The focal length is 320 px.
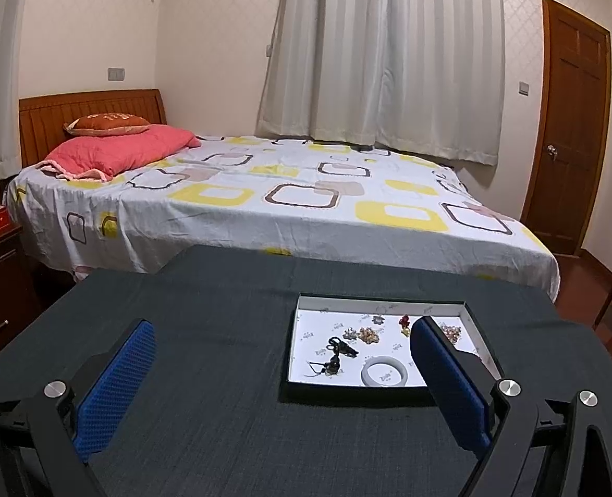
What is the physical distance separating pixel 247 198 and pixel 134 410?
28.06 inches

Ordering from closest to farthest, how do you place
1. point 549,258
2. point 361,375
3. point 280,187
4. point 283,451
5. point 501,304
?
point 283,451 < point 361,375 < point 501,304 < point 549,258 < point 280,187

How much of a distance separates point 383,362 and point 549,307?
1.737 feet

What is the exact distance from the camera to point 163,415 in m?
0.344

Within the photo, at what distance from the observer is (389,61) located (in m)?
1.779

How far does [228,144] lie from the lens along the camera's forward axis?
74.55 inches

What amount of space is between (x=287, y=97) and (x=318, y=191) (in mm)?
1216

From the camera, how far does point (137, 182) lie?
1.038 metres

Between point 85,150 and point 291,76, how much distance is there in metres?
1.364

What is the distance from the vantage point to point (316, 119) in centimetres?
197.4

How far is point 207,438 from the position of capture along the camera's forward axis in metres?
0.326

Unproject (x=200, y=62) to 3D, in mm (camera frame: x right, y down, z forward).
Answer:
(-754, -1353, 1972)

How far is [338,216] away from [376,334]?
15.22 inches

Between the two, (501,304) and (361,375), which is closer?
(361,375)

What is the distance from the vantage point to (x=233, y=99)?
2.071m

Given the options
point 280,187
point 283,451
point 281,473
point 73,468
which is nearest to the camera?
point 73,468

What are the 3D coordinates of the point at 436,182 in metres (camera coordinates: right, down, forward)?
(0.613, -0.304, 1.400)

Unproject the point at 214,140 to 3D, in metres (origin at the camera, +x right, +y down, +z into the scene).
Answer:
(-0.606, -0.718, 2.003)

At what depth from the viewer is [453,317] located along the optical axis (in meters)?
0.576

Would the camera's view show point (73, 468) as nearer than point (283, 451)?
Yes

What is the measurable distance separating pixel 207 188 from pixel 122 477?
0.903m

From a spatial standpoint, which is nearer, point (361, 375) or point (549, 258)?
point (361, 375)

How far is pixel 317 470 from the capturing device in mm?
305
